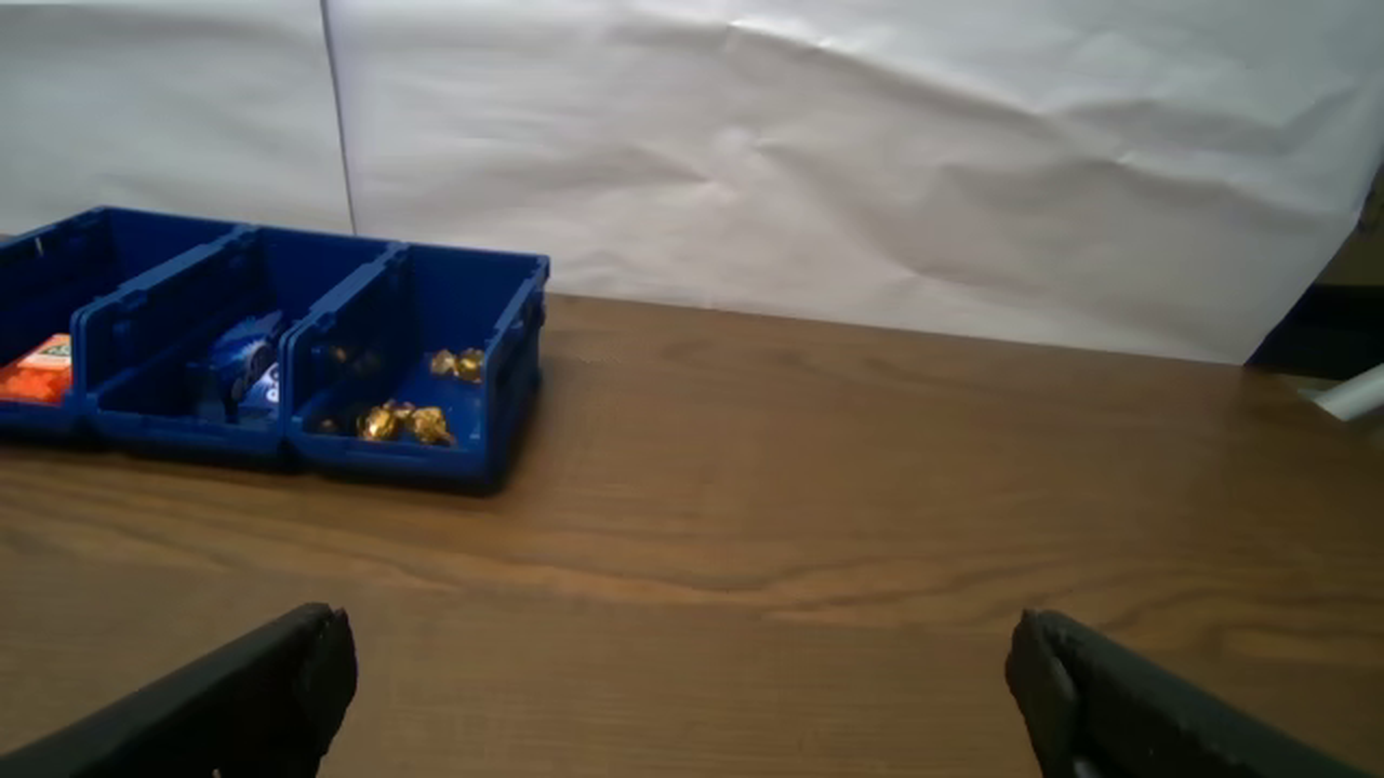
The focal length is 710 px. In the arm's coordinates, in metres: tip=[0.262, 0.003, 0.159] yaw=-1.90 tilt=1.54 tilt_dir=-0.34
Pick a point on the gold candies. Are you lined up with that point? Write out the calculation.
Gold candies: at (405, 422)
Spot straight below the gripper: below the picture
Error right in the picture ~ -0.151 m
Error up in the picture ~ 0.265 m
Picture right, in the arm's axes = (cos(yaw), sin(yaw)) = (cos(-1.90), sin(-1.90)) = (-0.323, -0.946)
Picture up, in the arm's axes = (-sin(yaw), cos(yaw)) = (0.946, -0.323)
Move = error right * picture right + error up * picture up = -0.151 * (-0.323, -0.946) + 0.265 * (0.946, -0.323) = (0.299, 0.057) m
New position = tip + move = (0.262, 0.003) + (0.299, 0.057) = (0.561, 0.060) m
Distance to move = sqrt(0.299**2 + 0.057**2) = 0.304 m
Lined up (within 0.02 m)? 0.304 >= 0.02, so no
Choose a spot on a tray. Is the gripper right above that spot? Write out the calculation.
Tray: at (466, 269)
Spot straight below the gripper: below the picture
Error right in the picture ~ -0.142 m
Error up in the picture ~ 0.367 m
Picture right, in the arm's axes = (cos(yaw), sin(yaw)) = (cos(-1.90), sin(-1.90)) = (-0.323, -0.946)
Picture up, in the arm's axes = (-sin(yaw), cos(yaw)) = (0.946, -0.323)
Move = error right * picture right + error up * picture up = -0.142 * (-0.323, -0.946) + 0.367 * (0.946, -0.323) = (0.393, 0.016) m
New position = tip + move = (0.262, 0.003) + (0.393, 0.016) = (0.655, 0.019) m
Distance to move = sqrt(0.393**2 + 0.016**2) = 0.393 m
Lined up (within 0.02 m)? 0.393 >= 0.02, so no
